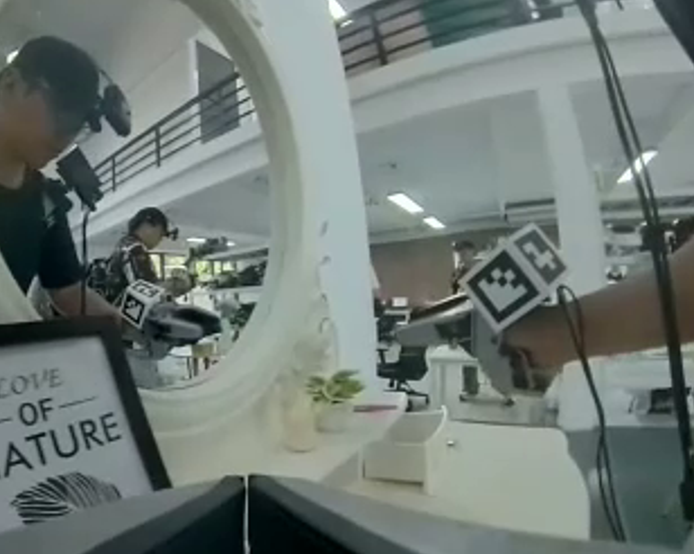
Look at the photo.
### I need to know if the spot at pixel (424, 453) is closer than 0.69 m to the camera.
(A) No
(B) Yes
B

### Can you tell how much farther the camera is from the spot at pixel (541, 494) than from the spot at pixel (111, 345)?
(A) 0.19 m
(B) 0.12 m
A

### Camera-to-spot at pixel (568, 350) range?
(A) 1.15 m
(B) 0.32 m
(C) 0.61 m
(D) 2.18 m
B

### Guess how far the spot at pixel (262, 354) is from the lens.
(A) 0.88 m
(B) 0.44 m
B

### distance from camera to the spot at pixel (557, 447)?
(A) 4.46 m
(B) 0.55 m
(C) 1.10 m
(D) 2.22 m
B

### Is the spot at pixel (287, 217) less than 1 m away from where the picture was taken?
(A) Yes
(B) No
A

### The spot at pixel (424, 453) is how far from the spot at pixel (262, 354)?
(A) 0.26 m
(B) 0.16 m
A

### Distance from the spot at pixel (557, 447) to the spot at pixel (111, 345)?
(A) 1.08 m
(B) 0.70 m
B

